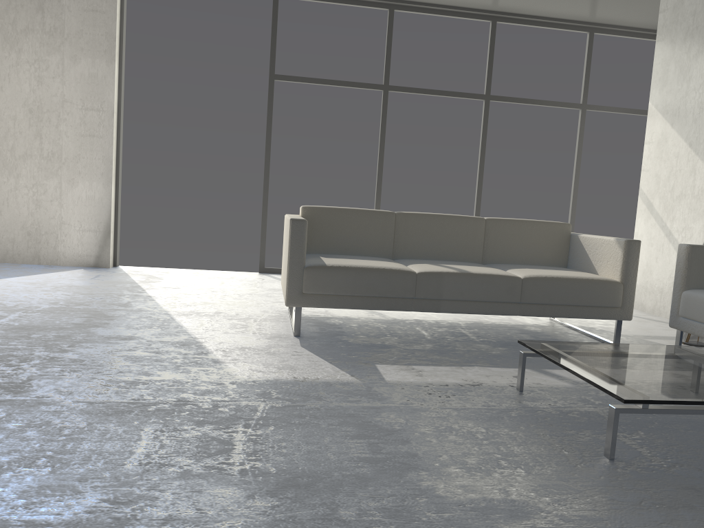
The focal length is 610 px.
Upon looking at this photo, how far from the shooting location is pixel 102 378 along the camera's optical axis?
2190 mm

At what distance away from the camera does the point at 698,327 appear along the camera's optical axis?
2.97 metres

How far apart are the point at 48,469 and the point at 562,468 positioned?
1.32 metres

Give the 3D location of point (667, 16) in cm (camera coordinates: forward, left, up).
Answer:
(462, -240, 188)

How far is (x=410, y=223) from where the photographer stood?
3.68 metres

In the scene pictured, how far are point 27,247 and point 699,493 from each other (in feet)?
16.6

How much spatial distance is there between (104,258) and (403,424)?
13.1 ft

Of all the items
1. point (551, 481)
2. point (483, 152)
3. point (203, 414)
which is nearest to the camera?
point (551, 481)

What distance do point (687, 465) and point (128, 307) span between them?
2887 mm

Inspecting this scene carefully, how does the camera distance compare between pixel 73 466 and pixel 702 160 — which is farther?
pixel 702 160

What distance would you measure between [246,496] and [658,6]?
17.7 ft

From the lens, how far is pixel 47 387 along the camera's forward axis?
205cm

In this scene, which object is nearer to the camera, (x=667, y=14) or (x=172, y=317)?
(x=172, y=317)

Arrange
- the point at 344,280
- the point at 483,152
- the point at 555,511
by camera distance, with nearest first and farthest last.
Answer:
the point at 555,511
the point at 344,280
the point at 483,152

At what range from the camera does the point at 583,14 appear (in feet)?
17.8

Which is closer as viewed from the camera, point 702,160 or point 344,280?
point 344,280

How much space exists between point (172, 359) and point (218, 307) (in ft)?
3.99

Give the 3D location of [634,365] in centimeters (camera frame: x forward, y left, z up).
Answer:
(212, -98, -35)

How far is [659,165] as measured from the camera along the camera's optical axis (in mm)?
4628

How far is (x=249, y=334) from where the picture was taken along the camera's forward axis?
304 cm

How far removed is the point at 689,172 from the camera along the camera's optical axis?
14.1 feet

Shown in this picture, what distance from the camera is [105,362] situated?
2.39 metres

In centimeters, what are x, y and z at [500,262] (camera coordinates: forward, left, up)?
(379, -92, 1)
